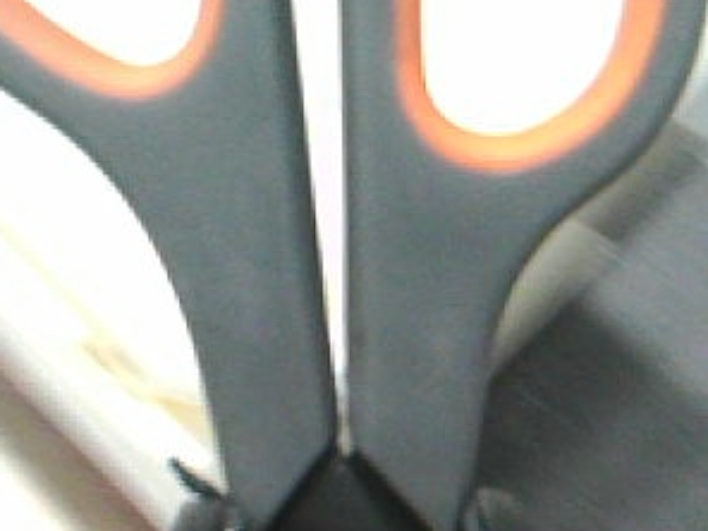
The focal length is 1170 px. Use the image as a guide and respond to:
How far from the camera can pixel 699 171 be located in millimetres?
723

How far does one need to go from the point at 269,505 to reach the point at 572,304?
539 mm

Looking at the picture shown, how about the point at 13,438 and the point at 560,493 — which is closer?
the point at 13,438

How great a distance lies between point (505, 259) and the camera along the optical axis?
102 millimetres

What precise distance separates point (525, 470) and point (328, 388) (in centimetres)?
47.7

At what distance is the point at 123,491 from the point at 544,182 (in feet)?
0.991

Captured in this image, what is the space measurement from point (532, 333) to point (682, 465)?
3.84 inches

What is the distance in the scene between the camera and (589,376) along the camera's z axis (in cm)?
60.5

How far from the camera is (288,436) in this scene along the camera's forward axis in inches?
4.03

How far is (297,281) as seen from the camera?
0.100 m

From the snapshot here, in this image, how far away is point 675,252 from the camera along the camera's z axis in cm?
67.5

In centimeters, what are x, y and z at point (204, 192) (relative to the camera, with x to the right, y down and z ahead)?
(-1.3, -0.6, 9.8)

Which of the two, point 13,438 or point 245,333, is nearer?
point 245,333

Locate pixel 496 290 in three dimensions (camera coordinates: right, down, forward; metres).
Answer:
(0.012, 0.002, 0.103)

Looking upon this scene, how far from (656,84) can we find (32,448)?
12.37 inches

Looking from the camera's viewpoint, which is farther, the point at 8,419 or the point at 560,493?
the point at 560,493

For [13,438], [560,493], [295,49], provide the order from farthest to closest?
1. [560,493]
2. [13,438]
3. [295,49]

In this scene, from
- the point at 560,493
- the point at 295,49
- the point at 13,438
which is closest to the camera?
the point at 295,49

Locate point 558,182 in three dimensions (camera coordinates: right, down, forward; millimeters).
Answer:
(18, -7, 102)

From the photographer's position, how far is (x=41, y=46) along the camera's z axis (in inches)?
3.79

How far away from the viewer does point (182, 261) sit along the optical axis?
99mm

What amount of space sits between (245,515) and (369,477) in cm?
1.2

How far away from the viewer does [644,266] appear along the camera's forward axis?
66.1 centimetres
